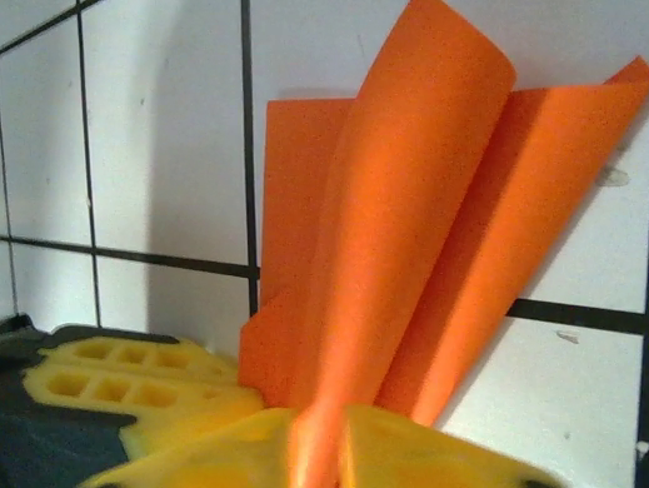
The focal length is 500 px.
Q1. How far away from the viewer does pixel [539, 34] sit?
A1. The depth is 9 cm.

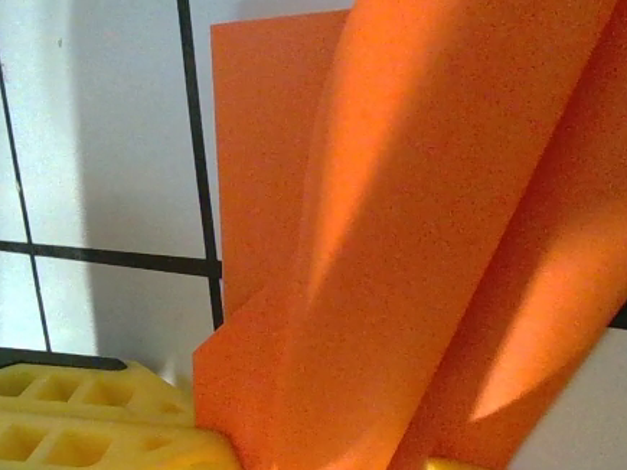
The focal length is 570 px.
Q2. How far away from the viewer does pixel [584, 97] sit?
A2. The depth is 6 cm.

